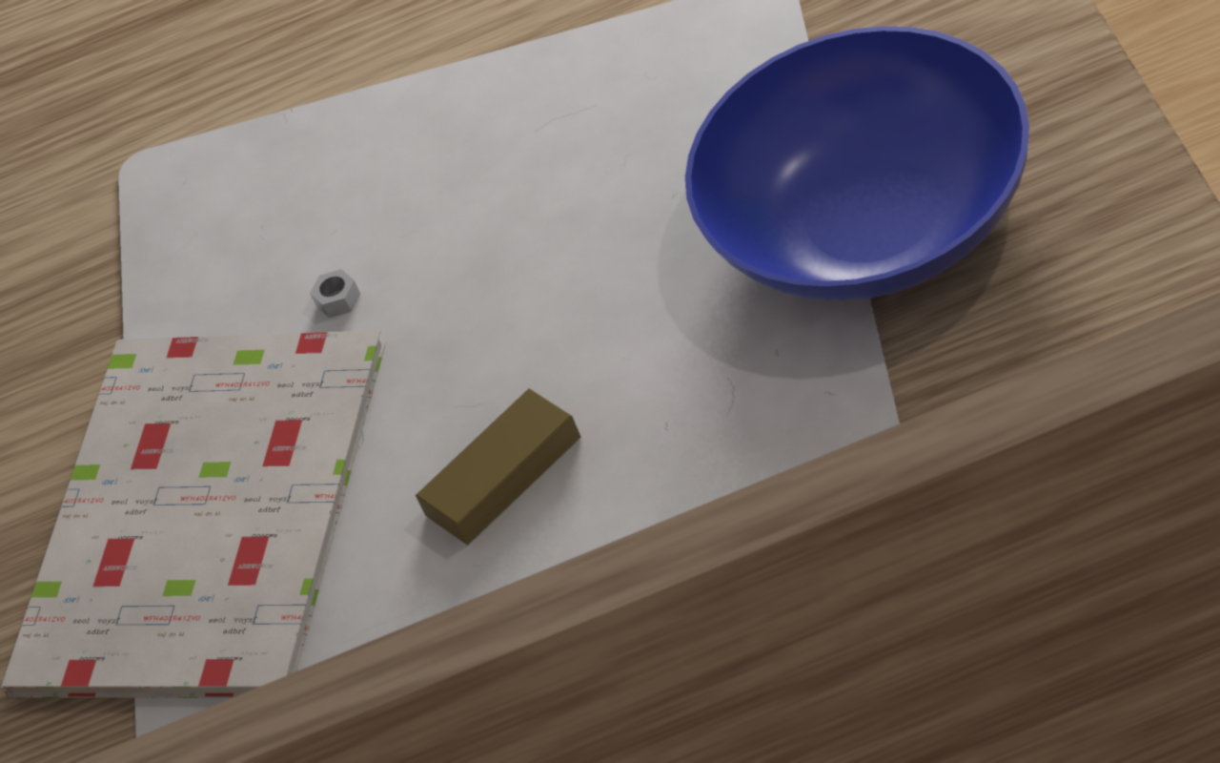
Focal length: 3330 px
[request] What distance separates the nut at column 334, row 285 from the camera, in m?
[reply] around 1.58m
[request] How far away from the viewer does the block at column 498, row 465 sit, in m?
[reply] around 1.47m
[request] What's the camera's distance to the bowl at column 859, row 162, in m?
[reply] around 1.55m
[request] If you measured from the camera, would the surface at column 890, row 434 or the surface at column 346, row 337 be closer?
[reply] the surface at column 890, row 434
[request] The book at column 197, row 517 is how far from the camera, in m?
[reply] around 1.50m
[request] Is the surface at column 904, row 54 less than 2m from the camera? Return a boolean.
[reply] true
